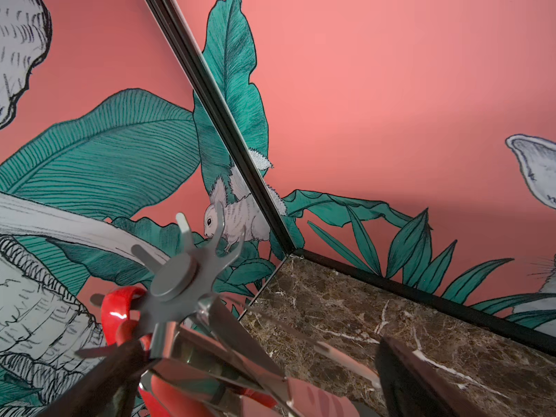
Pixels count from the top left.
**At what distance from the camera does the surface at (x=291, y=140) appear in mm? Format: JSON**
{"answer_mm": 469}

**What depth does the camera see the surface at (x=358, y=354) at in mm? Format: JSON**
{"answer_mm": 436}

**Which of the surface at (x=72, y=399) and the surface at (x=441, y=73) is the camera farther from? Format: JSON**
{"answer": "surface at (x=441, y=73)"}

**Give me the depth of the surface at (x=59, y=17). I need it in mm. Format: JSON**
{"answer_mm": 332}

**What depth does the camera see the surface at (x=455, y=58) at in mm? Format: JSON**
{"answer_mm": 261}

